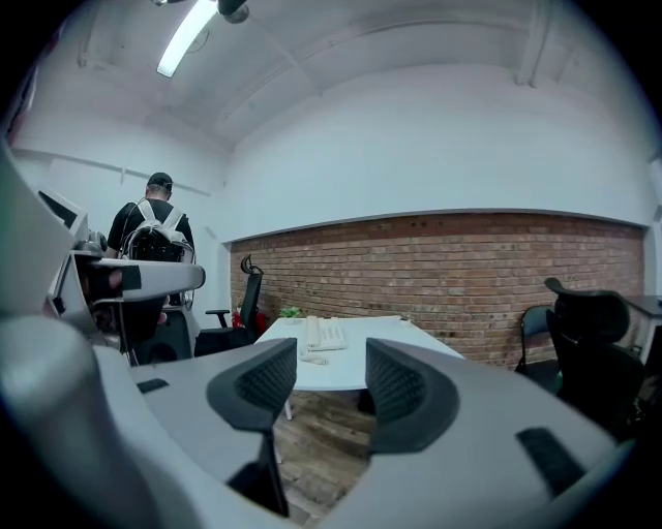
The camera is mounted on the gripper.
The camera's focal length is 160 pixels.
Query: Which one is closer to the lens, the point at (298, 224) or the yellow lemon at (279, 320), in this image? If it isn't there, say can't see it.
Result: can't see it
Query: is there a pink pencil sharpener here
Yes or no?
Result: No
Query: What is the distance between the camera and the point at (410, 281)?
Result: 99.8 cm
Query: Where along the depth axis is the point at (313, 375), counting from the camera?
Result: 41.3 cm
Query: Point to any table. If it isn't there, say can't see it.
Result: (353, 362)
